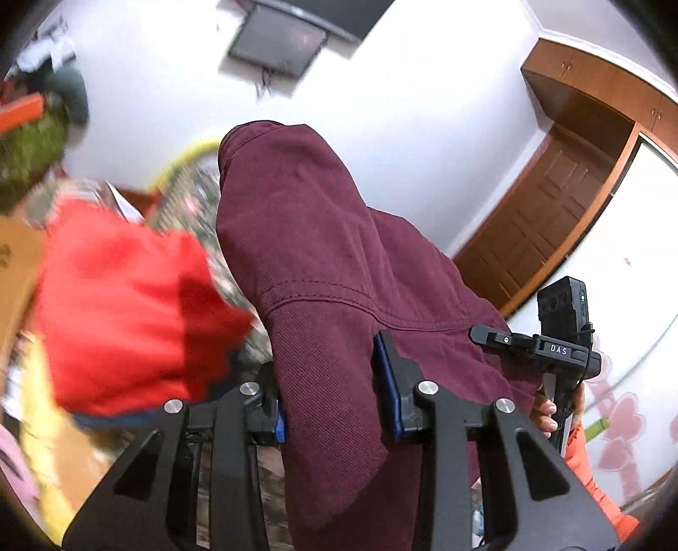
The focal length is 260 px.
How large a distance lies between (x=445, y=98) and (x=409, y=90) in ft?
0.934

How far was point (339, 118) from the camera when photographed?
1.250 m

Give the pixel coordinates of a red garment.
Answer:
(123, 305)

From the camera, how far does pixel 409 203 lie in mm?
1851

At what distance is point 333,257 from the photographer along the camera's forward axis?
0.120 metres

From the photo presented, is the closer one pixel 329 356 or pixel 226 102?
pixel 329 356

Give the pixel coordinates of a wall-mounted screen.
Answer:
(276,47)

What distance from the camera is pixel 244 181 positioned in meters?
0.143

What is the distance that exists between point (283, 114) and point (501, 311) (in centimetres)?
158.7

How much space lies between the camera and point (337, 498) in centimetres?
6.9

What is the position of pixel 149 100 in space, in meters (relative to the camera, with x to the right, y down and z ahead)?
(-0.938, -0.858, 0.798)

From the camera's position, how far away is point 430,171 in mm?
1684

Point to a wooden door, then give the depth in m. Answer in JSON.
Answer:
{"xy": [547, 221], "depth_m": 1.583}

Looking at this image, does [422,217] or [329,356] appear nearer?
[329,356]

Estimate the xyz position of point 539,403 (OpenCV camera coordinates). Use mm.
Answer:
(220, 142, 198)

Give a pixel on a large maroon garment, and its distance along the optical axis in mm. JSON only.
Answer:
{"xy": [314, 263], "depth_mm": 114}

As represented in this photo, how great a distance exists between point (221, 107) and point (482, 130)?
1.740 metres

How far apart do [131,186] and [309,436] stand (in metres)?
1.641

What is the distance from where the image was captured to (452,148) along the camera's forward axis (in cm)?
158.3

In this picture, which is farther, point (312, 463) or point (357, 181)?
point (357, 181)

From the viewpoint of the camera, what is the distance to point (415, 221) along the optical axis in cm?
200.8
